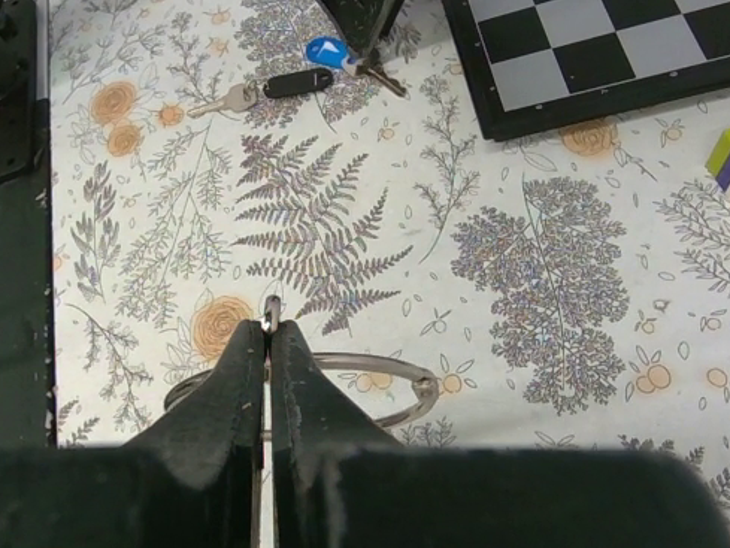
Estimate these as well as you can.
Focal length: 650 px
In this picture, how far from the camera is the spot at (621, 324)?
about 34.3 cm
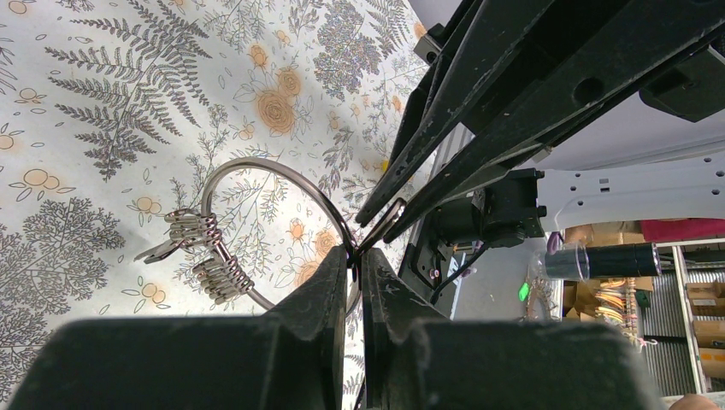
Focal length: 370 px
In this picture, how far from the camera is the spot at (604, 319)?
about 272.5 cm
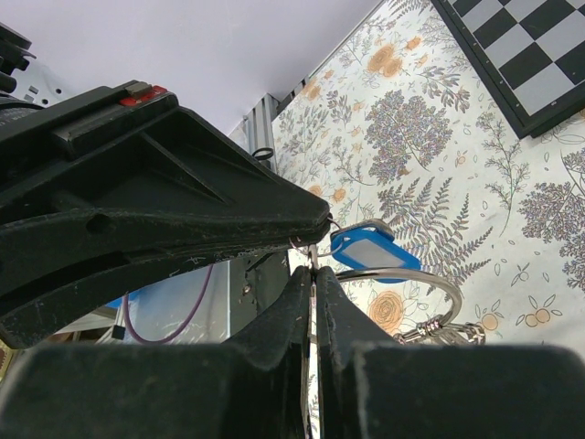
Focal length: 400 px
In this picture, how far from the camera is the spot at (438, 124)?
about 40.8 cm
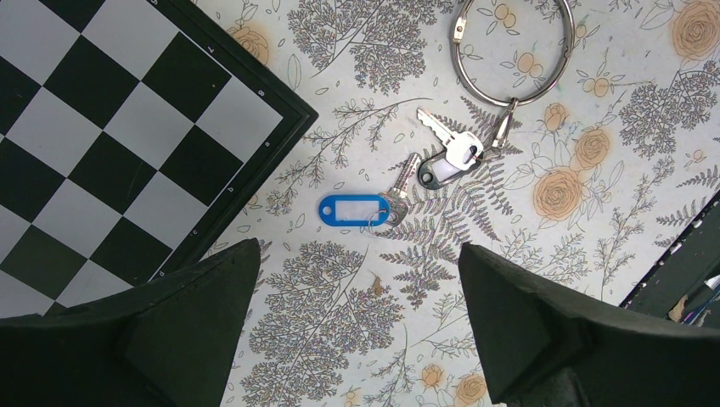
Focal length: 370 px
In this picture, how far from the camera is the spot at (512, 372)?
about 9.8 cm
